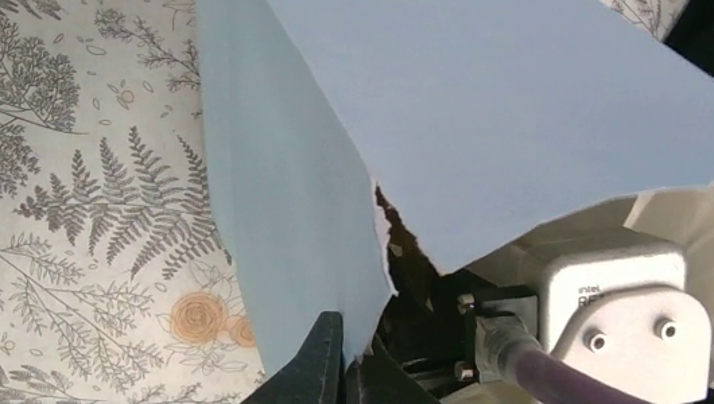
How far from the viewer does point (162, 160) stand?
1.273ft

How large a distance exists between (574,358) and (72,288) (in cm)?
34.1

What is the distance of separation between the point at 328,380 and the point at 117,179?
0.324 m

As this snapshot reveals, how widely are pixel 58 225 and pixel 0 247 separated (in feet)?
0.118

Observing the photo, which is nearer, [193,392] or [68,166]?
[68,166]

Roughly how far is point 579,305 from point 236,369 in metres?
0.342

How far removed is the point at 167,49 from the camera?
378 millimetres

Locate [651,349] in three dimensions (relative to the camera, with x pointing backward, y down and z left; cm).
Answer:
(-14.3, 3.7, -7.4)

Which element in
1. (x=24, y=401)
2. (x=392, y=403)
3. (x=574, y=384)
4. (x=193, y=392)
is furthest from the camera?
(x=193, y=392)

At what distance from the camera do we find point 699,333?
0.472 ft

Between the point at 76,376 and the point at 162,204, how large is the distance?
13.4 centimetres

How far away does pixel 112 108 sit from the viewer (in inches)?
14.59

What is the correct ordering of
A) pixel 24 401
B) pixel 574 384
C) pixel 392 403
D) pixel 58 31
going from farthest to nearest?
pixel 24 401
pixel 58 31
pixel 574 384
pixel 392 403

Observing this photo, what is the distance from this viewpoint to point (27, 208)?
36.1 centimetres

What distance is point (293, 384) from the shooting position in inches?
3.63

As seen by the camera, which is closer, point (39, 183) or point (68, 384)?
point (39, 183)

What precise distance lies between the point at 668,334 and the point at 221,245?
32.3 centimetres

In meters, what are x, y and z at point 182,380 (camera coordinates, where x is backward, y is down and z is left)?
(-0.419, 0.132, 0.129)

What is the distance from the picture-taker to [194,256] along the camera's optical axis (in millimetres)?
407

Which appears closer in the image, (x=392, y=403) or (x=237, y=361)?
(x=392, y=403)

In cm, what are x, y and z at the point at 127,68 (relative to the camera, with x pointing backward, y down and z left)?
(-37.0, -8.4, 14.5)

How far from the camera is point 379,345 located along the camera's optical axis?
0.114 metres

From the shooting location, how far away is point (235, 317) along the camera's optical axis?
0.426 meters
